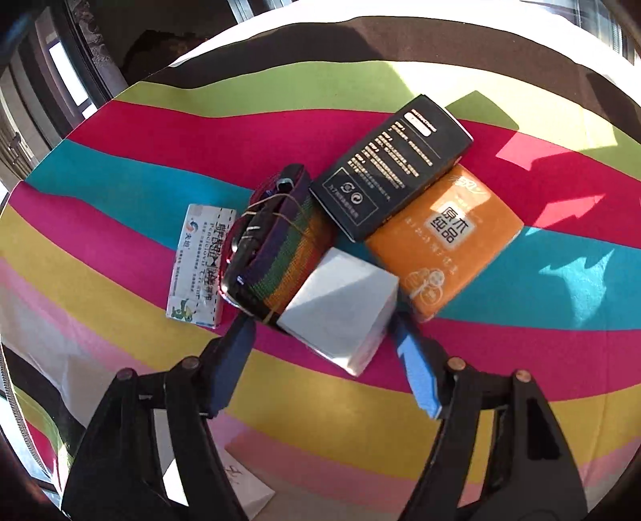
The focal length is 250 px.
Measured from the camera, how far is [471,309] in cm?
10.1

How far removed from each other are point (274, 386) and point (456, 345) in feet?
0.290

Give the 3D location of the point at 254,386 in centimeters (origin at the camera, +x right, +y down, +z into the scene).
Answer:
(-3.5, 6.8, 10.7)

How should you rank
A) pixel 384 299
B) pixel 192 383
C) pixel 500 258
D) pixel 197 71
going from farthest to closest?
pixel 197 71
pixel 500 258
pixel 384 299
pixel 192 383

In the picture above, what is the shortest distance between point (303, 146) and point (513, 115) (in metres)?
0.145

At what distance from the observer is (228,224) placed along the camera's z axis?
135 mm

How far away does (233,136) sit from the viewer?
170mm

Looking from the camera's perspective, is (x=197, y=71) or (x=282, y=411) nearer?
(x=282, y=411)

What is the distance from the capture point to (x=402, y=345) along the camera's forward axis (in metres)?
0.092

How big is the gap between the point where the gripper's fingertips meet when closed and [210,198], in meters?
0.112

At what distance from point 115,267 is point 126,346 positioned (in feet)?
0.179

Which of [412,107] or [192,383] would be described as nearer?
[192,383]

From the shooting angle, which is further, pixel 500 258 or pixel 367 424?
pixel 500 258

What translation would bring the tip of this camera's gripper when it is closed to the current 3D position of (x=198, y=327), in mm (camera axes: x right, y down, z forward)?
(-78, 10, 2)

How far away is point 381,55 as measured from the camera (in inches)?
4.99

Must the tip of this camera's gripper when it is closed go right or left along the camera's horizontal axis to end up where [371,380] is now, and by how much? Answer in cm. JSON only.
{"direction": "right", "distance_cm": 2.0}

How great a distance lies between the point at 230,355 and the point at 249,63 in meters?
0.216

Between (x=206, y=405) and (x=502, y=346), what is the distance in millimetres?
122

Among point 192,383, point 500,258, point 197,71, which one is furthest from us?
point 197,71

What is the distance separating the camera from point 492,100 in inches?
4.28

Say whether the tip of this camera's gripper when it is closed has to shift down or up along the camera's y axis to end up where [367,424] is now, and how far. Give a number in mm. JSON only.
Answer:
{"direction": "down", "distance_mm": 38}

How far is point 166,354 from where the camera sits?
0.402ft

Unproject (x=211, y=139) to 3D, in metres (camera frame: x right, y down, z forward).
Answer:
(-0.092, -0.091, 0.172)

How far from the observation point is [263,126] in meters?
0.164

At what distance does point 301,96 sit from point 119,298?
19.3 cm

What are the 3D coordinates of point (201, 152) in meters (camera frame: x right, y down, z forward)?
(-0.098, -0.079, 0.168)

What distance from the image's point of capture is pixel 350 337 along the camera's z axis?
0.083 m
